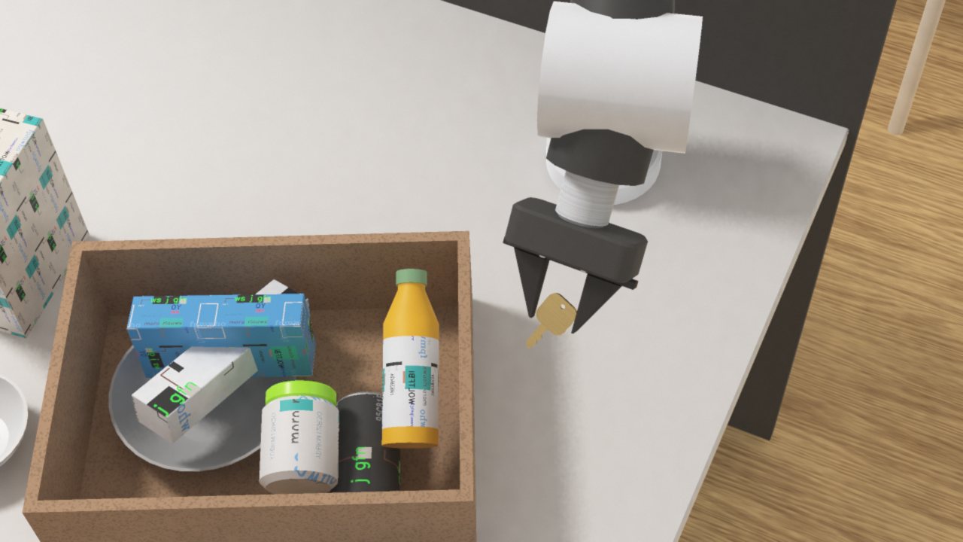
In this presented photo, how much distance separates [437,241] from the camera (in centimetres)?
144.6

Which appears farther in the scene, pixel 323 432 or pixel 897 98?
pixel 897 98

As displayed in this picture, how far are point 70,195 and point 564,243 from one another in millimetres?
693

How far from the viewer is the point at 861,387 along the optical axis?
2323 mm

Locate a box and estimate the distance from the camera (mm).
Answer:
(225, 326), 1379 mm

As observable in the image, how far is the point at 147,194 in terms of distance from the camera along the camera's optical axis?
5.394ft

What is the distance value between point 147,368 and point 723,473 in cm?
109.3

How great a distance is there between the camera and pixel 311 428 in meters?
1.332

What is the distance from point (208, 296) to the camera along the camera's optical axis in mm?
1402

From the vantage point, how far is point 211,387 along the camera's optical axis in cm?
137.8

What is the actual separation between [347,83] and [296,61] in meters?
0.075

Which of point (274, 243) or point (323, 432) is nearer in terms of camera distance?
point (323, 432)

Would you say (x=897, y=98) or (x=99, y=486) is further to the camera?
(x=897, y=98)

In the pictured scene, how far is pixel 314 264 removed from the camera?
4.839ft

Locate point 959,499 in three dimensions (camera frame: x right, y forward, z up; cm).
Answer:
(72.9, 220.3, -34.8)

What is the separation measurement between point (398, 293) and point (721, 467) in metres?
1.010

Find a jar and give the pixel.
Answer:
(299, 439)

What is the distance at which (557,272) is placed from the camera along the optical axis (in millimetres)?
1568

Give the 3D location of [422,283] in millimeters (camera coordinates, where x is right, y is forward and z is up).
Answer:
(-57, 1390, -12)
